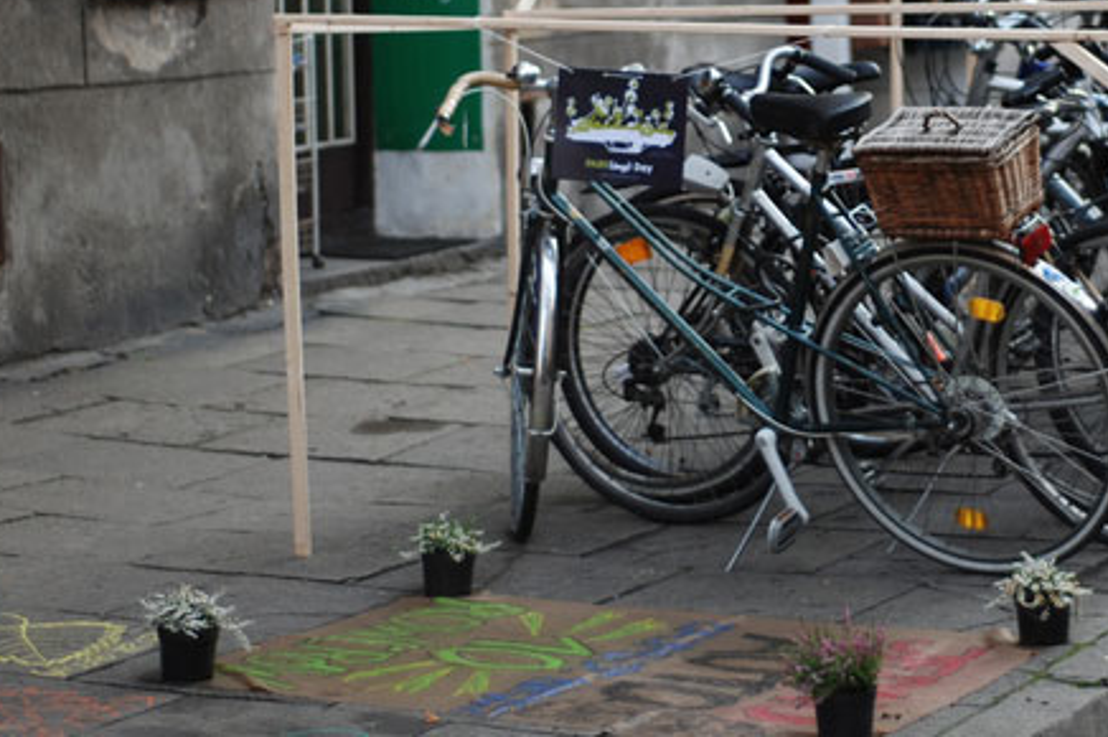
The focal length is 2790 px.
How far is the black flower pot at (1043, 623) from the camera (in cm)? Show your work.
Opposite edges: (1014, 620), (1072, 620)
Real span ≈ 11.7 cm
Span in pixels = 1072 − 1014 = 58 px
Depth = focal length × real span ÷ span in pixels = 2790 × 11.7 ÷ 58 = 562.8 cm
